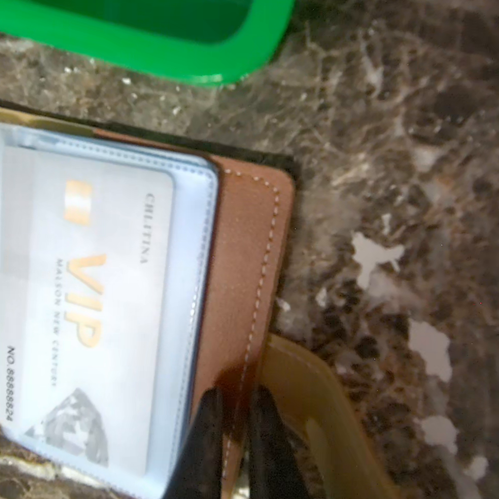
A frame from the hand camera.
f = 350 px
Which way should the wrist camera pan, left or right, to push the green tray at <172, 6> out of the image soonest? Right
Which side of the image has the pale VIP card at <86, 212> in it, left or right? Left
